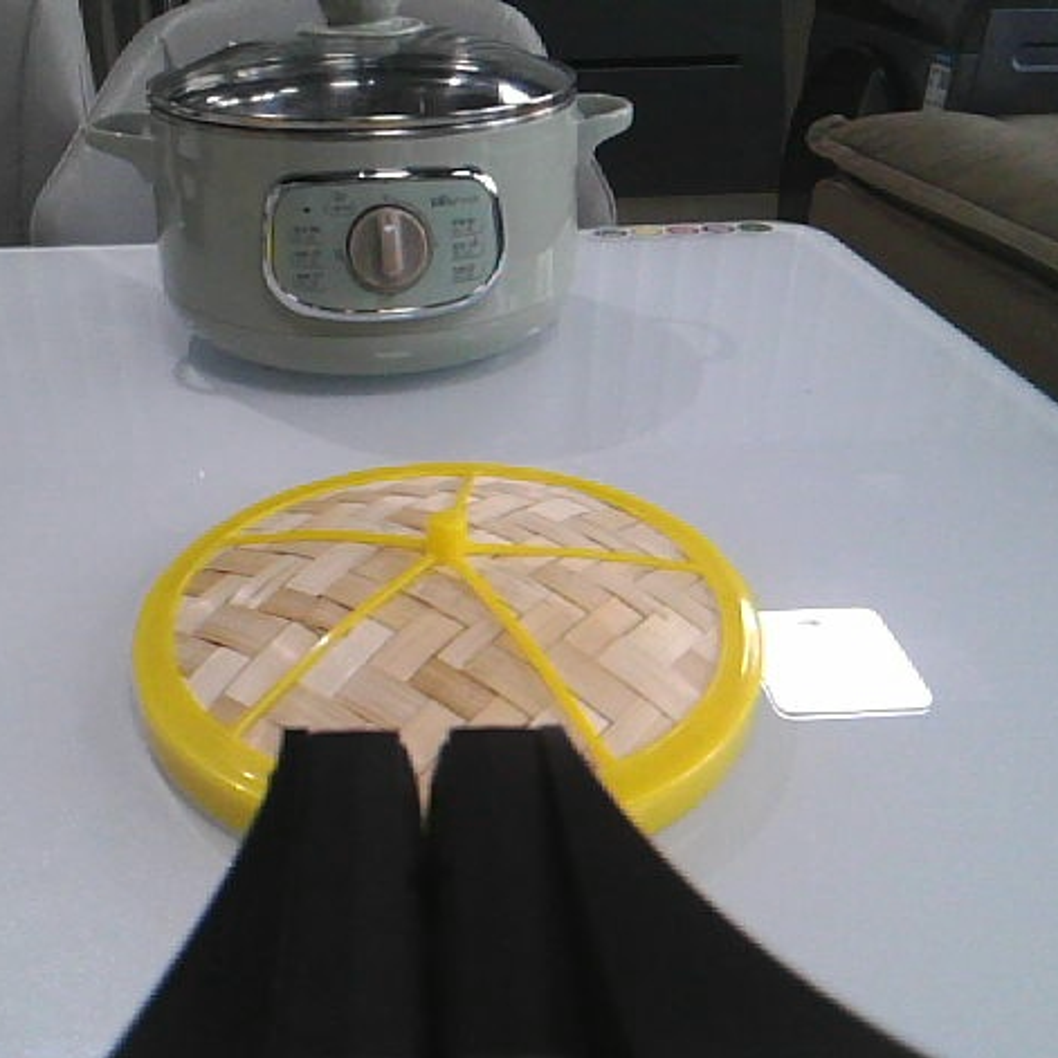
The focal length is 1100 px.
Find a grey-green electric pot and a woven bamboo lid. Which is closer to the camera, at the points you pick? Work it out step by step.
Grey-green electric pot: at (362, 180), depth ≈ 53.4 cm
Woven bamboo lid: at (416, 600), depth ≈ 36.9 cm
Compare the depths: 36.9 < 53.4
Answer: woven bamboo lid
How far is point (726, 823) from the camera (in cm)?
33.1
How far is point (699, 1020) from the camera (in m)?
0.067
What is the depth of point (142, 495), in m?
0.511
